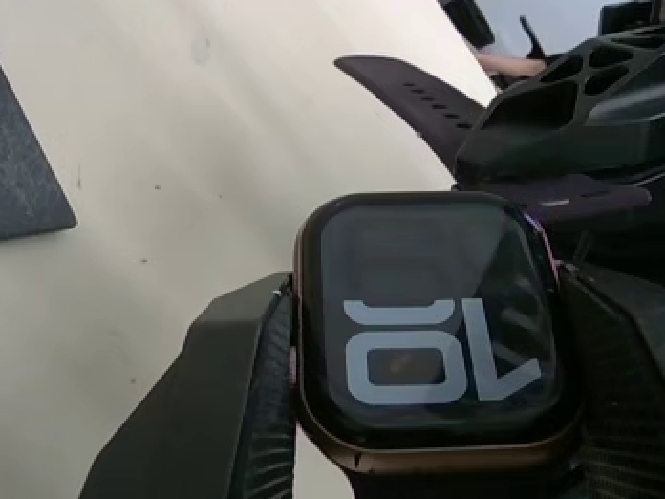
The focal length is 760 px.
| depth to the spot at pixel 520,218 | 100 mm |
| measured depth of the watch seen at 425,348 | 88 mm |
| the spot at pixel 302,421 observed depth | 85 mm |
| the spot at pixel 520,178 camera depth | 110 mm |
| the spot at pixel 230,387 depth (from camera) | 71 mm |
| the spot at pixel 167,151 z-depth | 249 mm |
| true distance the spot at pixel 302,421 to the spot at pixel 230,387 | 17 mm |
